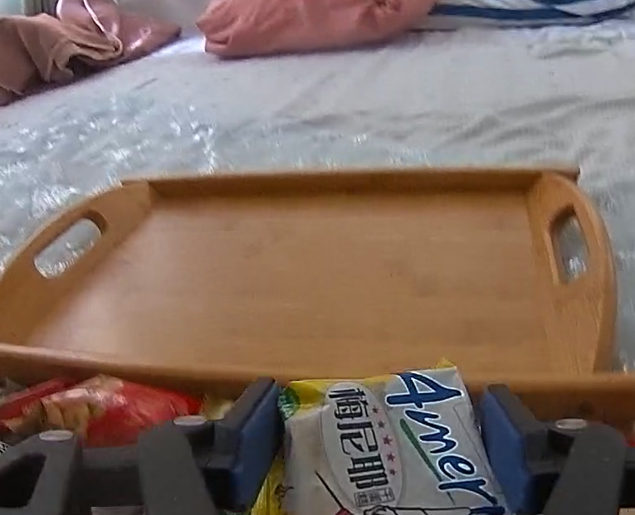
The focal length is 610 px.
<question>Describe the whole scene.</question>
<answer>An empty wooden tray with cutout handles lies on a pale, bed-like surface partly covered by clear plastic. In front of it, a dark gripper holds a printed snack packet, with a shiny red packet to the left. Pinkish and brownish fabric items lie in the background.</answer>
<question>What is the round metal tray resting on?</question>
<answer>The tray is wooden and rectangular, on a bed-like surface.</answer>
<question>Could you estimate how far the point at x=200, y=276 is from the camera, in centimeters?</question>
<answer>That's 39.2 cm.</answer>
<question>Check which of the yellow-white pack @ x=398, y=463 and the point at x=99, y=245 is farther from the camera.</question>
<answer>It's the point at x=99, y=245.</answer>
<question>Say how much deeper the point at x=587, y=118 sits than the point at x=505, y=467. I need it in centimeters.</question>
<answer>50.5 cm, approximately.</answer>
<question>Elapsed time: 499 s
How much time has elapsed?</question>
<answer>The elapsed time is 499 seconds.</answer>
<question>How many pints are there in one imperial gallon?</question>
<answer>There are 8 pints in one imperial gallon.</answer>
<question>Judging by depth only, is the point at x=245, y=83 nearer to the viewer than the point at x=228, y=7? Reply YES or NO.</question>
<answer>YES</answer>
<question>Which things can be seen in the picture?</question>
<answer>Tray, snack packets, gripper fingers, clear plastic, fabric items, pale sheet</answer>
